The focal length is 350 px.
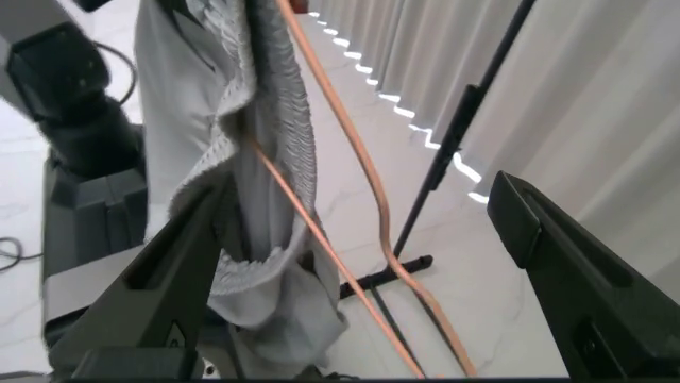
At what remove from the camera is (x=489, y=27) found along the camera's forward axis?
1.395 m

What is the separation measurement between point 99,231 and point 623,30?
1.374 metres

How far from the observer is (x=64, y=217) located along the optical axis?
395mm

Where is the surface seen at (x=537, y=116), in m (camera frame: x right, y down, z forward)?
(0.747, -0.280, 1.296)

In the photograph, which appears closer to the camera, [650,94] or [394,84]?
[650,94]

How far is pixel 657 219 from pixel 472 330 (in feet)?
2.120

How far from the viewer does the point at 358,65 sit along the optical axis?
229.7cm

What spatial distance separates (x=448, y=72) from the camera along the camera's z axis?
1651 mm

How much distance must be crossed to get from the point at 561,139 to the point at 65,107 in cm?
141.9

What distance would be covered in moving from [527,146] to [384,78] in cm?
97.9

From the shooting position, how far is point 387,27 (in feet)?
6.505

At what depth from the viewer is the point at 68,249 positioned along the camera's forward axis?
0.370m

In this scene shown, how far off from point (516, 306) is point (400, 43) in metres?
1.429

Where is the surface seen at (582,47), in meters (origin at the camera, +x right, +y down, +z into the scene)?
(0.789, -0.464, 1.107)

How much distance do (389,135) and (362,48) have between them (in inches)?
31.03

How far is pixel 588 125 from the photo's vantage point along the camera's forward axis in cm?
115.2

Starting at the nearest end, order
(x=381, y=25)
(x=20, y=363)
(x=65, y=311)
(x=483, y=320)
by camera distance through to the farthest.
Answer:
(x=65, y=311)
(x=20, y=363)
(x=483, y=320)
(x=381, y=25)

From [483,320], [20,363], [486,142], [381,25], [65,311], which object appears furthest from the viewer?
[381,25]

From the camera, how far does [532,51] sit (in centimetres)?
126.7

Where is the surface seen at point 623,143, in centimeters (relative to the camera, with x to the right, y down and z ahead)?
(88.9, -14.8, 106.8)

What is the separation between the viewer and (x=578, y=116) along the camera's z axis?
1177 mm

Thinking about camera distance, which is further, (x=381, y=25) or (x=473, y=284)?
(x=381, y=25)
